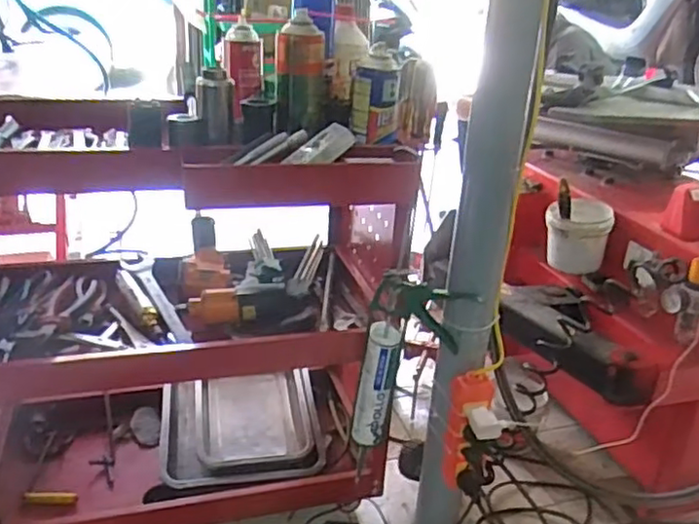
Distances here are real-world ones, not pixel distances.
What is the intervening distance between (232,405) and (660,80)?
1097 millimetres

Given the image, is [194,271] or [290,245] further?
[290,245]

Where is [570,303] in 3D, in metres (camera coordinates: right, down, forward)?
(0.426, 0.080, 1.258)

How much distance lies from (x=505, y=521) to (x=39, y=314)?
2.836ft

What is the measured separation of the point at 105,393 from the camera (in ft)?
4.101

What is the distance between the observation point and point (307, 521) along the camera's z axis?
114.6 centimetres

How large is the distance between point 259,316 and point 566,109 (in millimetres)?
706

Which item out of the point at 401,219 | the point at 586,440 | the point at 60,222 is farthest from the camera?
the point at 60,222

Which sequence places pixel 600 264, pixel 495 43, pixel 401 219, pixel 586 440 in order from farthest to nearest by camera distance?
pixel 586 440, pixel 600 264, pixel 401 219, pixel 495 43

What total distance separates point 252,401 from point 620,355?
681mm

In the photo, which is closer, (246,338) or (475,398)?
(475,398)

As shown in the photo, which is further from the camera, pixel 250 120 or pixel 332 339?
pixel 332 339

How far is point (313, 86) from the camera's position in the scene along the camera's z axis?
0.859 meters

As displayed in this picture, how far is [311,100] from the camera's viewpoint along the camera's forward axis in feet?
2.826

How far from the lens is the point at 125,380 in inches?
49.58

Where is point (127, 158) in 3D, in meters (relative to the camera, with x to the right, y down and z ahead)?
(-0.286, -0.133, 0.836)

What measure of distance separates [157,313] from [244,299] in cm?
14.1

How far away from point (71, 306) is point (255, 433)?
0.411 meters

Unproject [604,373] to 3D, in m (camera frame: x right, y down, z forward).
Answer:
(0.428, 0.187, 1.093)

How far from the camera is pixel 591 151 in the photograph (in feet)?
4.592

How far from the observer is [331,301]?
1148 mm

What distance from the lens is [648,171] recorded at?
53.97 inches

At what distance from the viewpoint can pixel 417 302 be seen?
93.9 centimetres
